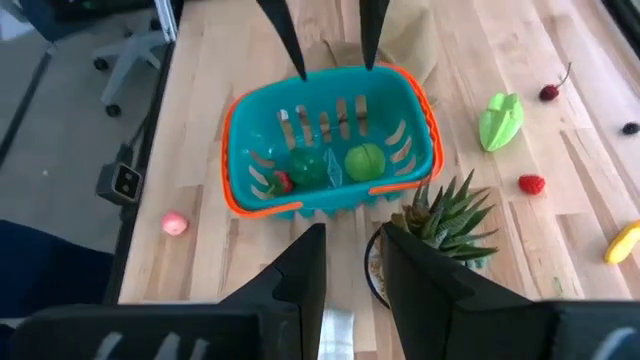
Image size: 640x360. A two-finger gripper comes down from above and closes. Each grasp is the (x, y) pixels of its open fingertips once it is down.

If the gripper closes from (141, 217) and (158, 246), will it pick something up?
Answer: No

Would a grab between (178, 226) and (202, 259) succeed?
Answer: No

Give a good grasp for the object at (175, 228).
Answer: [[166, 241], [188, 209]]

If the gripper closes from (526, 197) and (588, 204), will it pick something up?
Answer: No

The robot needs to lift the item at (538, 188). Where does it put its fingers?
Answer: [[526, 201], [530, 173]]

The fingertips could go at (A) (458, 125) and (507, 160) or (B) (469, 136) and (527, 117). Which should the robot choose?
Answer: B

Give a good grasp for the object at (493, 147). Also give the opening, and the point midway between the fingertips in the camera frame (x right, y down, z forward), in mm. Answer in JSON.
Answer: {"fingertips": [[471, 116], [520, 140]], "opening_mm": 68, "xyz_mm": [220, -69, 419]}

